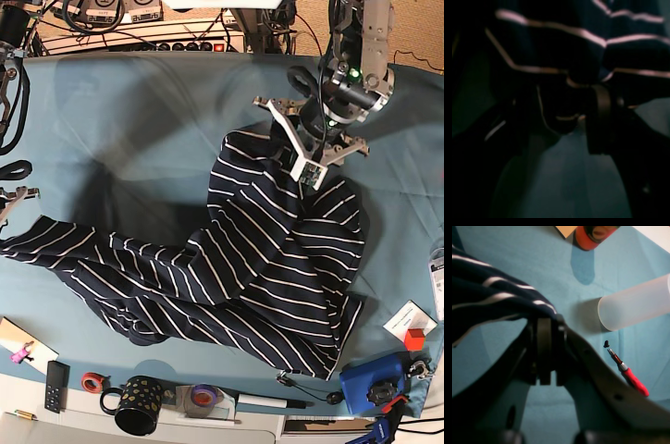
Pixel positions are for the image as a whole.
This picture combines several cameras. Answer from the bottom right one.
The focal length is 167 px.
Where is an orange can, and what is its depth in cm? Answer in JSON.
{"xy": [593, 234], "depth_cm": 32.7}
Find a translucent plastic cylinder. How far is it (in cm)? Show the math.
Position in the image: (641, 301)
Endpoints: (637, 285), (648, 319)
Size in the image = sqrt((648 - 637)**2 + (319 - 285)**2) = 36 px
True size ~ 6.4 cm
Depth = focal length * true size / size in the image = 167 * 6.4 / 36 = 29.7 cm
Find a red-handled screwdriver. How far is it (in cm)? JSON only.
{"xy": [630, 375], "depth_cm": 37.0}
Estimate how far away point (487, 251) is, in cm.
25.4
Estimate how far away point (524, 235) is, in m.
0.297
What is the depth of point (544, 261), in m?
0.310
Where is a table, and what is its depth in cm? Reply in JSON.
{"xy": [659, 353], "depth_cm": 47.1}
